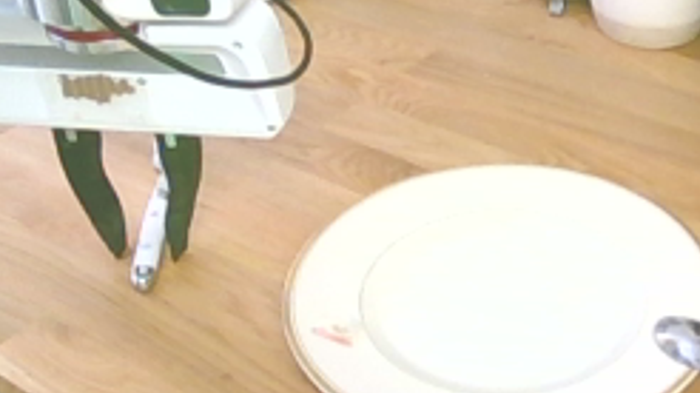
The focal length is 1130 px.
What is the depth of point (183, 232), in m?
0.70
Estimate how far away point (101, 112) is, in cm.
64.2
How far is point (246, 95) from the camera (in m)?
0.63
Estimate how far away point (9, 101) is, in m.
0.64
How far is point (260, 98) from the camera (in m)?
0.62
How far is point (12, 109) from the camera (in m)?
0.65
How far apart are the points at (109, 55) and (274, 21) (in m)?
0.09
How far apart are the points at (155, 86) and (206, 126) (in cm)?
3.5
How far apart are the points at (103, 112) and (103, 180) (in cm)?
6.0
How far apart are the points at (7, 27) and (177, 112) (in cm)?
10.0
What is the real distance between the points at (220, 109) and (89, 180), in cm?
10.8
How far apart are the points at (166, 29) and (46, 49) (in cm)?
8.0
